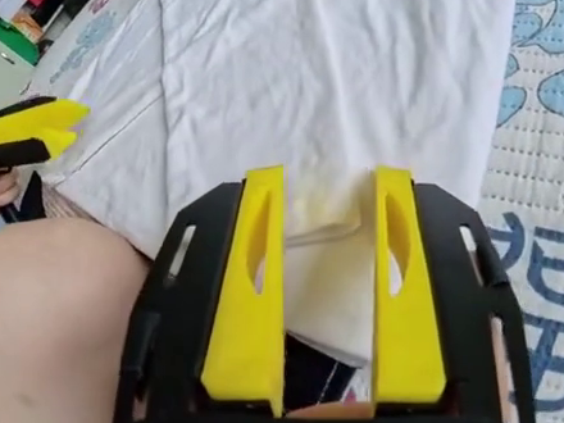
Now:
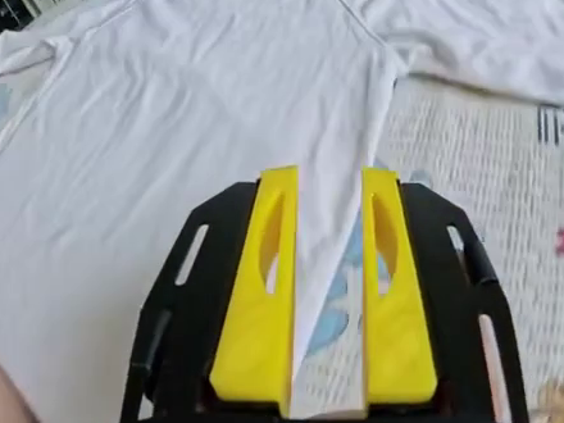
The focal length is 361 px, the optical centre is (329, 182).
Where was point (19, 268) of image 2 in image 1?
[143, 127]
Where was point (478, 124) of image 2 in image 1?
out of view
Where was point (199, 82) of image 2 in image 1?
out of view
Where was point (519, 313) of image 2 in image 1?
out of view
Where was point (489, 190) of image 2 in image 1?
out of view
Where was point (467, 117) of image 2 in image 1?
out of view
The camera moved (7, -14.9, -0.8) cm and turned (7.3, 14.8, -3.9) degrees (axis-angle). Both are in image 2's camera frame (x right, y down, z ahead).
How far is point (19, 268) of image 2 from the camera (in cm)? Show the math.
Same point in image 1: (143, 127)
Lens distortion: too large to triangulate
Depth ≈ 35.8 cm
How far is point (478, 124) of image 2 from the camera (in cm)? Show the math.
Same point in image 1: out of view, so can't triangulate
Depth ≈ 40.0 cm
